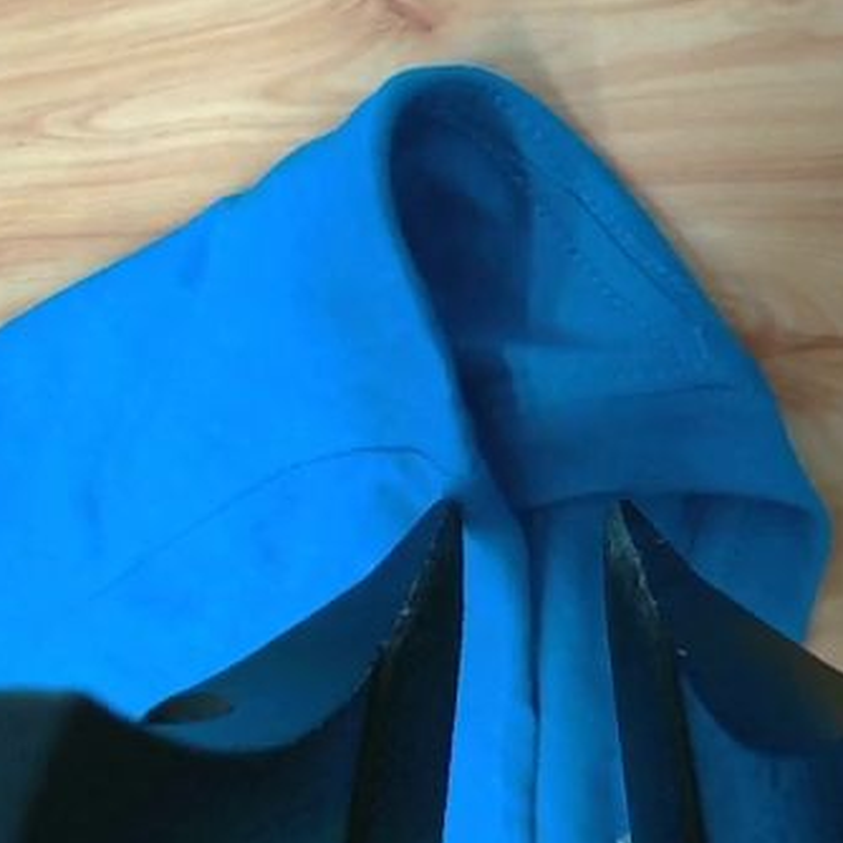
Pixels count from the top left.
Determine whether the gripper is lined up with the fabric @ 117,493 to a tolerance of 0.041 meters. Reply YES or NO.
NO
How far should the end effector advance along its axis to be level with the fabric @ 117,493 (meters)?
0.023
